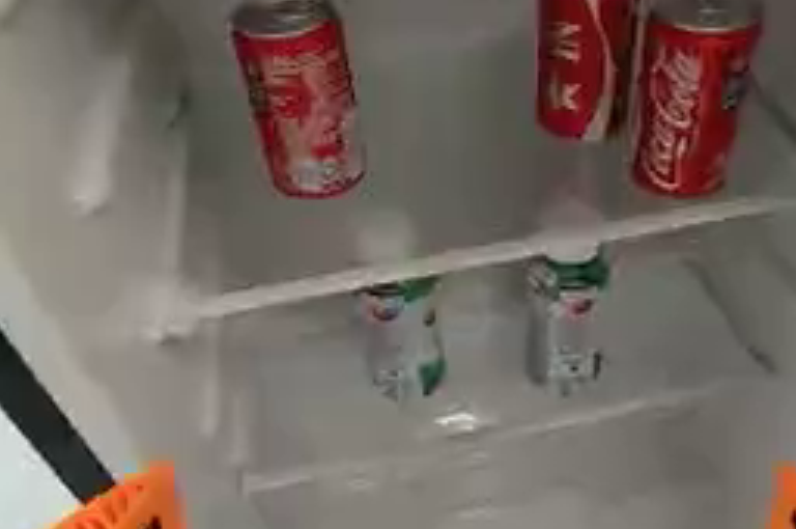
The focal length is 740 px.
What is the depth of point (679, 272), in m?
0.634
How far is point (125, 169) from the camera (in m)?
0.382
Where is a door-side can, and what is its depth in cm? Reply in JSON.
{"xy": [694, 91], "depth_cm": 37.9}
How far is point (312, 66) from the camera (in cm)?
38.4
